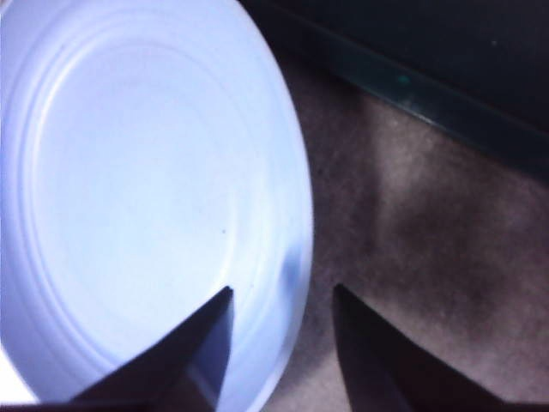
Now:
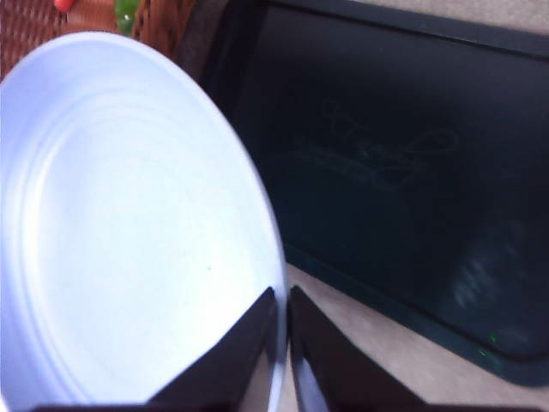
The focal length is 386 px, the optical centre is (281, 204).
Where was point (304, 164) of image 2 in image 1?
out of view
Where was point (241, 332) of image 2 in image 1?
on the gripper
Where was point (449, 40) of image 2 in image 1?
out of view
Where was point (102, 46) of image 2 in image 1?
out of view
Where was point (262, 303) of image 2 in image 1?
on the gripper
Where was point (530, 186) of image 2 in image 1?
out of view
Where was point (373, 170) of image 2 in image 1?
out of view
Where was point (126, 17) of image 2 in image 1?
out of view
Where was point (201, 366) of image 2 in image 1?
on the gripper
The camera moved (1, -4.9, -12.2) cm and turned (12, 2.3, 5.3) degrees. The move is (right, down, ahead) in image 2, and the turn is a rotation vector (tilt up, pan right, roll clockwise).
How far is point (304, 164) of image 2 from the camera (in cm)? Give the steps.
In image 1: out of view, so can't triangulate
Depth ≈ 24.6 cm
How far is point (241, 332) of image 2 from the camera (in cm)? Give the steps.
In image 1: it moves with the camera, so can't triangulate
Depth ≈ 8.9 cm
